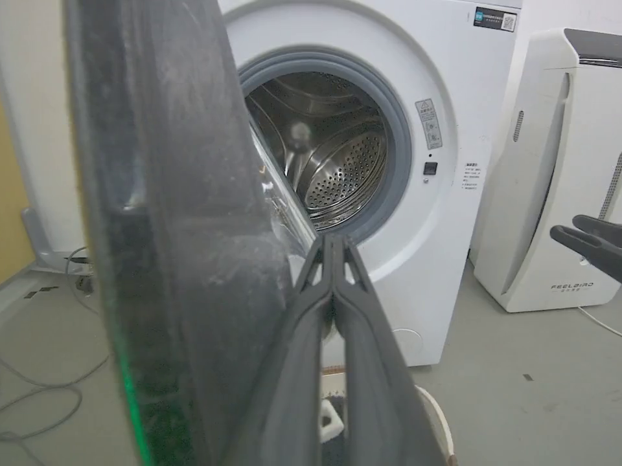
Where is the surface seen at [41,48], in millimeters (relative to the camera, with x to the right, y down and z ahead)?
(-730, -498, 858)

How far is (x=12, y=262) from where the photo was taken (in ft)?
3.128

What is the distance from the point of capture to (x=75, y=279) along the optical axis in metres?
1.070

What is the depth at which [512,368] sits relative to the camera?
0.722 meters

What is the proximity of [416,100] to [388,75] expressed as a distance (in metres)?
0.060

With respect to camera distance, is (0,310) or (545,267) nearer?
(545,267)

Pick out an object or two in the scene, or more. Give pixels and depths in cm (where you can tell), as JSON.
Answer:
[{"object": "white FEELBIRD appliance", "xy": [582, 168], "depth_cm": 67.4}, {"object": "door", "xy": [173, 226]}]

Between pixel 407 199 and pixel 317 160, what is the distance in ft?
1.289

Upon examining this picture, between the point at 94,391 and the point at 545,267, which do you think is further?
the point at 545,267

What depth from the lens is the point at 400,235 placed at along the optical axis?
0.576m

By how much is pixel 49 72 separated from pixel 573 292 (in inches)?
63.90

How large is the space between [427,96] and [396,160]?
4.31 inches

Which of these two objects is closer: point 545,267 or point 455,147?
point 455,147

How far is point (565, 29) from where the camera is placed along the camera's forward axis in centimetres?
62.5

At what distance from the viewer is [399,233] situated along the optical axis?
574mm

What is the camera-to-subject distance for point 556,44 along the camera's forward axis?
2.062ft

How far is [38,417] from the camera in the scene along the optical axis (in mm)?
646

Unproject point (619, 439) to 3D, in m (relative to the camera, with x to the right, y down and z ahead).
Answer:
(0.609, 0.413, 0.549)
